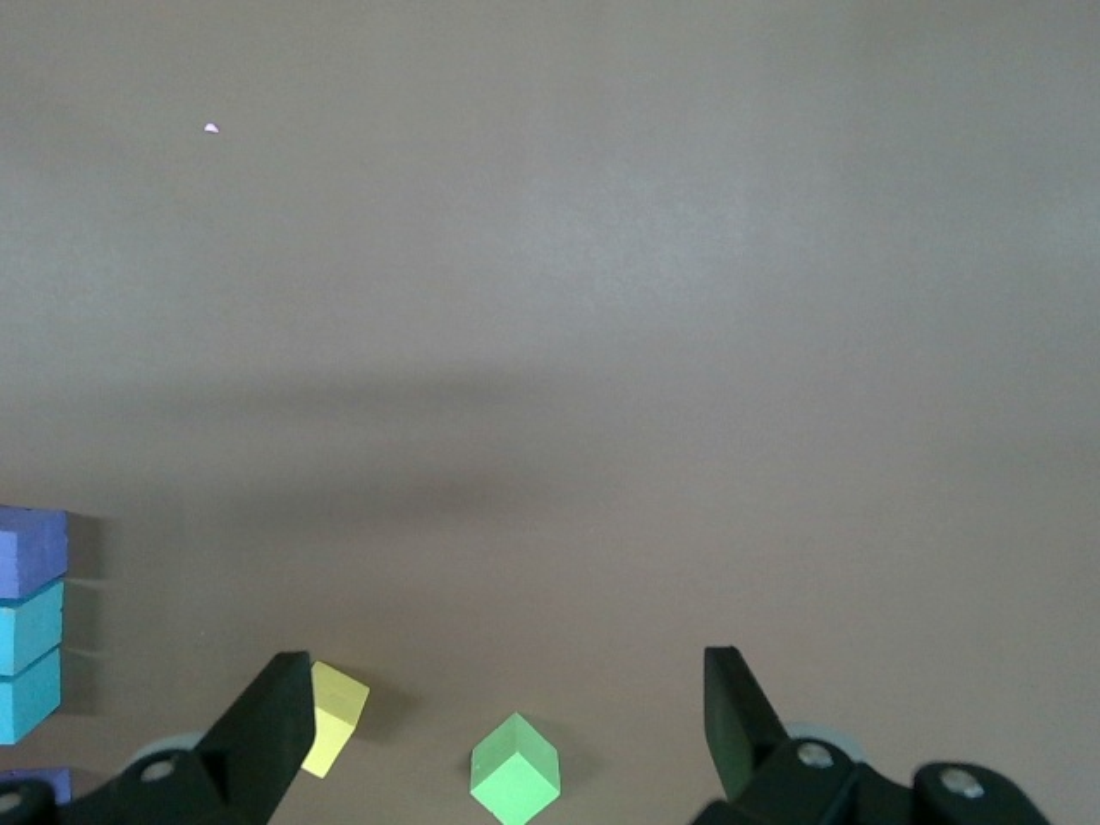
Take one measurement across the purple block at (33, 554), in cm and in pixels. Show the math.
Physical size ≈ 7.0 cm
Endpoints: (33, 509), (33, 590)
Size in pixels = 590 - 509 = 81 px
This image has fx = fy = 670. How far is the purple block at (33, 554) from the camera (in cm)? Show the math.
Distance from the camera = focal length · physical size / size in pixels = 670 · 7.0 / 81 = 57.9 cm
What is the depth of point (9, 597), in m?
0.551
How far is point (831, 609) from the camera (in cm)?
64.2
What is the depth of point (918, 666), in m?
0.655
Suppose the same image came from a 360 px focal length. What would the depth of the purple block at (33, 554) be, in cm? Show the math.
Distance from the camera = focal length · physical size / size in pixels = 360 · 7.0 / 81 = 31.1 cm
